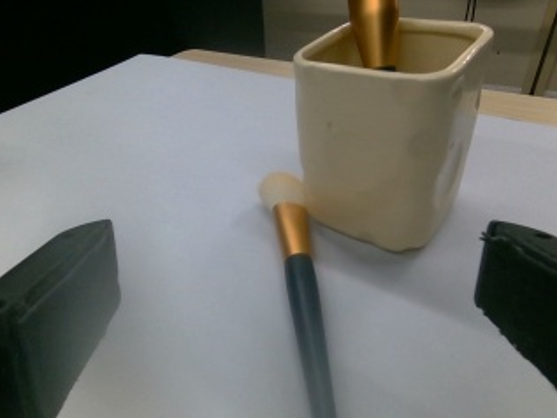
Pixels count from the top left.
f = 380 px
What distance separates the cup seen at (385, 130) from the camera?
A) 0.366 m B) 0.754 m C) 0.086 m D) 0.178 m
D)
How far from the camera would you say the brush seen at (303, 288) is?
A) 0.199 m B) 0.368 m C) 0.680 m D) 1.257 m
A)
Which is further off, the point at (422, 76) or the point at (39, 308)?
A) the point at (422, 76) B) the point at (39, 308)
A)
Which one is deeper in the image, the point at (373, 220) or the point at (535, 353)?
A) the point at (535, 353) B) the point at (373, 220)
B)
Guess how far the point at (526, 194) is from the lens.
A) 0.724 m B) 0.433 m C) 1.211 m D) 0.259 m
D)
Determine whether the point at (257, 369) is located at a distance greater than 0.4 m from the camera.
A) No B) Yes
A)
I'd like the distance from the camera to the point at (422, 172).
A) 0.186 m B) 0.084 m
A)
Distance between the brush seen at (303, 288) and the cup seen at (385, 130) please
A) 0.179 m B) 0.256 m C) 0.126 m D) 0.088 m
D)
